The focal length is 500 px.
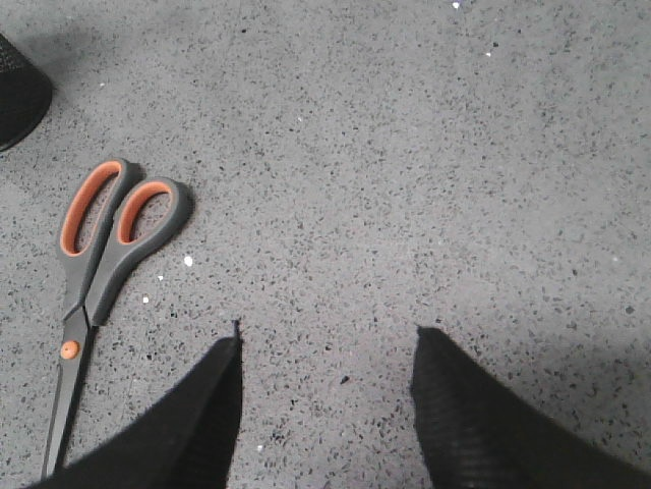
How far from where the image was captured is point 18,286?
0.995 feet

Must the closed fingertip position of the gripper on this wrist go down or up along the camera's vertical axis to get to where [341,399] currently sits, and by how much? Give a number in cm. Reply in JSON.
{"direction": "down", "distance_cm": 4.5}

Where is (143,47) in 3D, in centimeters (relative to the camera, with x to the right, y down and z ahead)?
(-14.0, -14.0, 37.8)

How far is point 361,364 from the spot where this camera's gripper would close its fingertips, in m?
0.12

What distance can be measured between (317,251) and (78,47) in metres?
0.28

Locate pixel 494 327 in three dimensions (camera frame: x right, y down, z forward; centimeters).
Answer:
(7.7, 4.3, 23.2)

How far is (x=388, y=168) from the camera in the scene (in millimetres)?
283

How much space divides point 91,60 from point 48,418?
26.2 cm

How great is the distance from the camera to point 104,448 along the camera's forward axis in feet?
0.24

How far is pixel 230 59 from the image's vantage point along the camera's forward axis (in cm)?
35.2

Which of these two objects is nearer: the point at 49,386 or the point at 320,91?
the point at 49,386

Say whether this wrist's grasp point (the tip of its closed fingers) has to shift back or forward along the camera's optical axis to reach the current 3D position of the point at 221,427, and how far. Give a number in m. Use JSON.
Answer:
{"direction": "back", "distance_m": 0.024}

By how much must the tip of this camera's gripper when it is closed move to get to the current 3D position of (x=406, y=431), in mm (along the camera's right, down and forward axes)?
(33, 55, 103)

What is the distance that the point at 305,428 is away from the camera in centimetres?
23.0

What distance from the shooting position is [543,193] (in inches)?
10.07

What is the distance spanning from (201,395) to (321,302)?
0.17m

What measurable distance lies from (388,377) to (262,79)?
212mm

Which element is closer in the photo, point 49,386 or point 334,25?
point 49,386

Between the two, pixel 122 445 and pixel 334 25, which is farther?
pixel 334 25

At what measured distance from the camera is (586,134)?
0.871 feet

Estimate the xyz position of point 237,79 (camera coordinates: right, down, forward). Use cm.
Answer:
(-6.3, -10.5, 34.1)

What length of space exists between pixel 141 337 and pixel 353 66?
20.8cm

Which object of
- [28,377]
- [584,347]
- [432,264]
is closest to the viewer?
[584,347]

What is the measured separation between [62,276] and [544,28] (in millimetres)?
326

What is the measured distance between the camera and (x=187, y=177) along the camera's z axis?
31.3 centimetres

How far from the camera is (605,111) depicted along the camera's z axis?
26.9 cm

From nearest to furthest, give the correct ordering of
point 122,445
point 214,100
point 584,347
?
1. point 122,445
2. point 584,347
3. point 214,100
